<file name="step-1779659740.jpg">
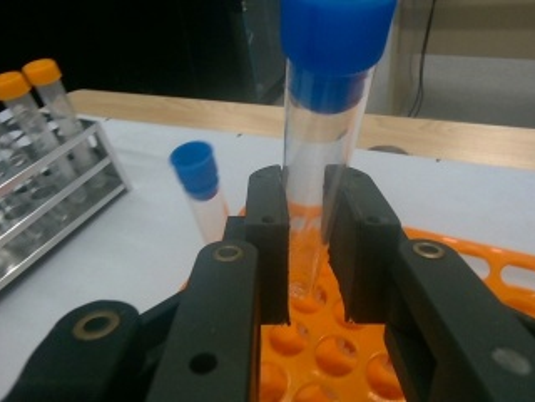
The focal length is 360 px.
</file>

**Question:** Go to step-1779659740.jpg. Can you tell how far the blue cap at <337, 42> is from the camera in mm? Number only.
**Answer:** 50

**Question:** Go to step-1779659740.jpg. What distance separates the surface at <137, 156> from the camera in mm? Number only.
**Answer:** 393

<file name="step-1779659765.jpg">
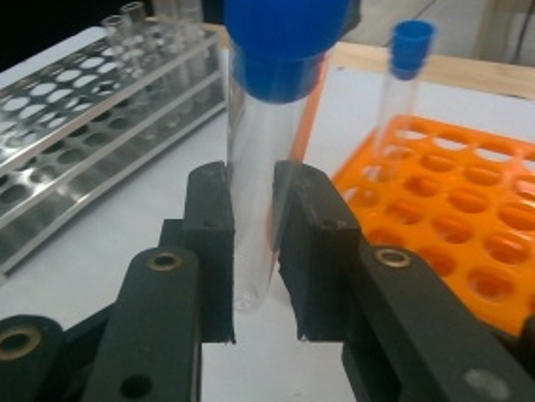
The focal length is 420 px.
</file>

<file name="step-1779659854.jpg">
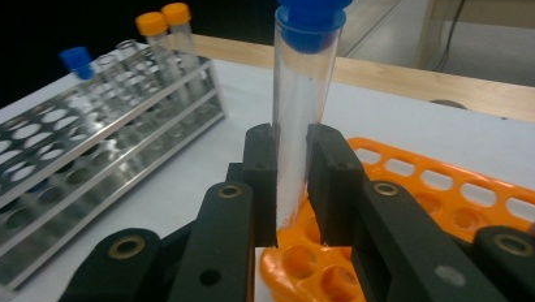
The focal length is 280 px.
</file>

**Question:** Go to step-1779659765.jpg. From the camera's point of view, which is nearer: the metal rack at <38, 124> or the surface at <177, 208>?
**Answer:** metal rack at <38, 124>

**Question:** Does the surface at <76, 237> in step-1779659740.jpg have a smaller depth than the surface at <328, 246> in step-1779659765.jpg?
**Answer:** No

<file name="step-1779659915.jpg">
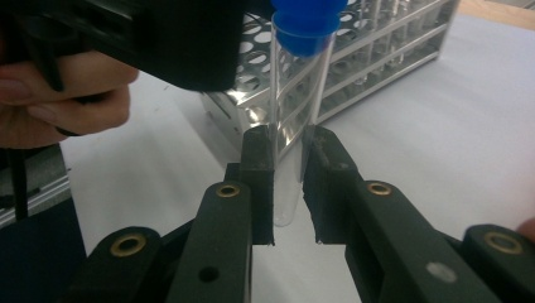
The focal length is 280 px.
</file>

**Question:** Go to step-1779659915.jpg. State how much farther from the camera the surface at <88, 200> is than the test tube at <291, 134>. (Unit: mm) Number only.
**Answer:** 166

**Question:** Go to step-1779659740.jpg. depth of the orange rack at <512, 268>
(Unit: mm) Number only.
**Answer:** 176

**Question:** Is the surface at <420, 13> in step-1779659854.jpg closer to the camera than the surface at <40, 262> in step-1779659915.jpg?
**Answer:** No

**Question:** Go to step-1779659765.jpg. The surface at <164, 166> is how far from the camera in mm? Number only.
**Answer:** 331

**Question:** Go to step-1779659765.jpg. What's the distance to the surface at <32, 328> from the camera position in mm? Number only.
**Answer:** 57

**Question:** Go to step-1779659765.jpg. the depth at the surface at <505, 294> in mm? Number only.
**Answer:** 176

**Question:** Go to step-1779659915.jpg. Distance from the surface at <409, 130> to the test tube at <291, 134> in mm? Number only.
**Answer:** 206

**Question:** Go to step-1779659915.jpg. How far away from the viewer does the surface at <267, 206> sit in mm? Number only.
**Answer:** 76

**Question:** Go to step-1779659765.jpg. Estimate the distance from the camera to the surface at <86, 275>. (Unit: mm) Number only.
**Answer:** 256

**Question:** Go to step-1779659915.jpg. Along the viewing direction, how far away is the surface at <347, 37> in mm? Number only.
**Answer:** 219

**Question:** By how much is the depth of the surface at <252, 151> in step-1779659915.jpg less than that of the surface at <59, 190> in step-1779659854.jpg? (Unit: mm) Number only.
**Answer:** 139

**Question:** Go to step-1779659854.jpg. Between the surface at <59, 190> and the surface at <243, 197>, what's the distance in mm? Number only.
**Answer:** 217

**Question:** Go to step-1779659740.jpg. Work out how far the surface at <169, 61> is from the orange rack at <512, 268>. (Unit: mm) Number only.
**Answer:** 1319

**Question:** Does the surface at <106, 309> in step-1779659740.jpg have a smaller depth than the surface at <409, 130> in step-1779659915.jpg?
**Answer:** Yes

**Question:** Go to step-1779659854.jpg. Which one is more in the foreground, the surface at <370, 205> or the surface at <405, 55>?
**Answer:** surface at <370, 205>

